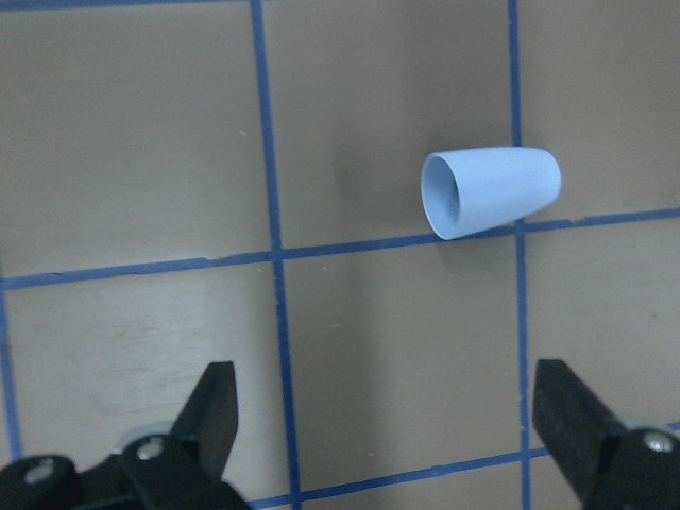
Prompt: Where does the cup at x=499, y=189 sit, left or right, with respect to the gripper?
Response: Right!

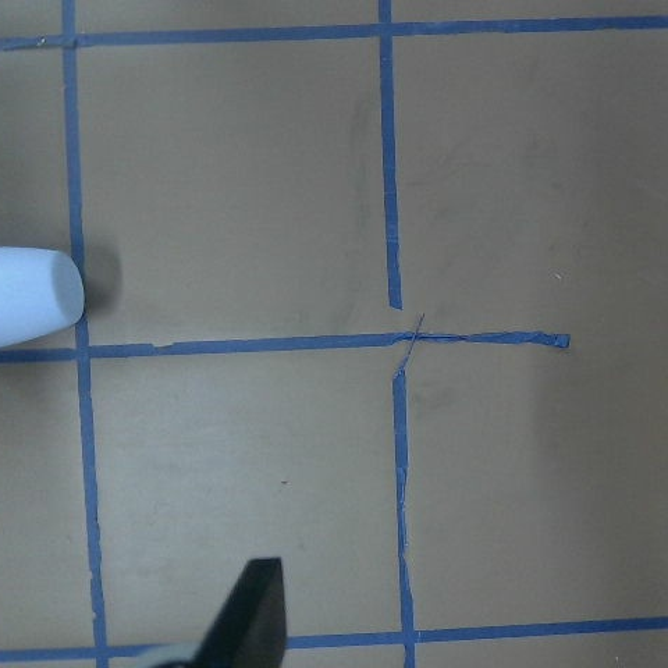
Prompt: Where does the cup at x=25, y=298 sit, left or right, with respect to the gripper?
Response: Left!

